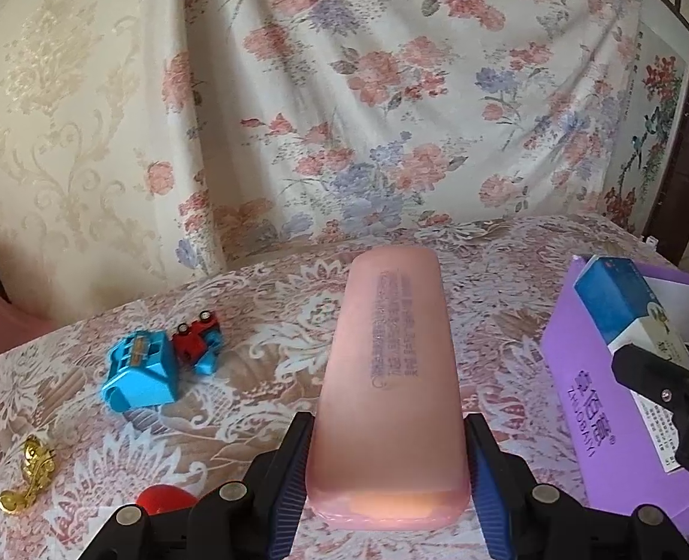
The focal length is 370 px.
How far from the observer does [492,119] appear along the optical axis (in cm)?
71.9

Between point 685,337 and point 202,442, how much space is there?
561mm

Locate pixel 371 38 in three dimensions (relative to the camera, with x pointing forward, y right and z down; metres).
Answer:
(0.550, 0.033, -0.428)

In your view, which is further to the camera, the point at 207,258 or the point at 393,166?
the point at 393,166

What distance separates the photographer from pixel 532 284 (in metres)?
0.448

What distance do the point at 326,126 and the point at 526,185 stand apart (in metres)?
0.554

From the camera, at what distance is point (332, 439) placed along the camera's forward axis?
9.8 cm

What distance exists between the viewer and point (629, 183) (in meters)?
1.117

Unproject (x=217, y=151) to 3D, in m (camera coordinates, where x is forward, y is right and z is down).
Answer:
(0.583, -0.220, -0.222)

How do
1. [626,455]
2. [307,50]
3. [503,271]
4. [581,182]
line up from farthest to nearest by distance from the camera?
[581,182]
[307,50]
[503,271]
[626,455]

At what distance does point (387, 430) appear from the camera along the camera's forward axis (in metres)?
0.097

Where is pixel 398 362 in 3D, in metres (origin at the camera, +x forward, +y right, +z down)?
(0.118, 0.018, 0.027)

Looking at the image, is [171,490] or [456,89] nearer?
[171,490]

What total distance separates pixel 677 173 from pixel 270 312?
227.2cm

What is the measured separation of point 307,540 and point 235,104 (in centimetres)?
60.1

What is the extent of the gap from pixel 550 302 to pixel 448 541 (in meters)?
0.328

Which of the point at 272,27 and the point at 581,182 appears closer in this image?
the point at 272,27

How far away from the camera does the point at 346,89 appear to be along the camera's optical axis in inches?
23.36

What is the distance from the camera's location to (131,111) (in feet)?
1.798

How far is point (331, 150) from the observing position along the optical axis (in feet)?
2.132

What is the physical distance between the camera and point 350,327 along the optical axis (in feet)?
0.457

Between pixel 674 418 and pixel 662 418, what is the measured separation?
0.034 m

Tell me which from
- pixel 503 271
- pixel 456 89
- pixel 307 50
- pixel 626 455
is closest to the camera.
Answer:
pixel 626 455
